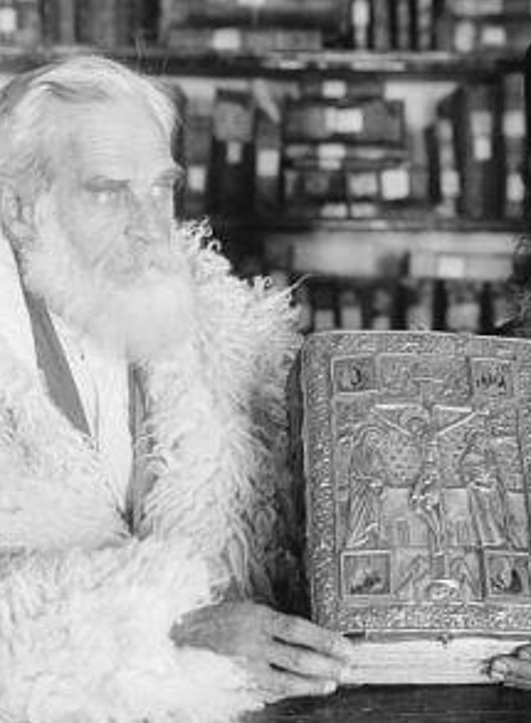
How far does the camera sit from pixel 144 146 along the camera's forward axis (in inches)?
60.7

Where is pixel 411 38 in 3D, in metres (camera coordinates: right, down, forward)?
(0.31, -0.69, 2.77)

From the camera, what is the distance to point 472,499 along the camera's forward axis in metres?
1.39

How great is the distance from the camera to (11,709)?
1.26 metres

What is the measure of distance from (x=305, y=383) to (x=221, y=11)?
1327 millimetres

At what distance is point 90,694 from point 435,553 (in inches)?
14.8

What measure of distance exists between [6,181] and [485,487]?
0.65 meters

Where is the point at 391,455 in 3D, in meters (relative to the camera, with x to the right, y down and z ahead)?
(0.14, 0.10, 1.41)

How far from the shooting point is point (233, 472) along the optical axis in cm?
148

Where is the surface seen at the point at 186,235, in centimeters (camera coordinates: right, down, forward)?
(-10, -16, 165)

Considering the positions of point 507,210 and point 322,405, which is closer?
point 322,405

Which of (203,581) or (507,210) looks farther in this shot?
(507,210)

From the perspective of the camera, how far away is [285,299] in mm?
1604

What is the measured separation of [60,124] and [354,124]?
131 centimetres

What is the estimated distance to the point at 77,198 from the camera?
1.53 m

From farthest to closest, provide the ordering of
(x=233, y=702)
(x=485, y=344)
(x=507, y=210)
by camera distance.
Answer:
(x=507, y=210), (x=485, y=344), (x=233, y=702)

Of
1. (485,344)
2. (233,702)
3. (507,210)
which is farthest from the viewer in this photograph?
(507,210)

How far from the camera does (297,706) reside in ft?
4.31

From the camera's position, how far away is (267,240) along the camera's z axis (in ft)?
9.39

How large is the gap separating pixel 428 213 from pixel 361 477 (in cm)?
147

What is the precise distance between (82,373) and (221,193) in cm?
127

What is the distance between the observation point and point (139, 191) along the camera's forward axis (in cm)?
155
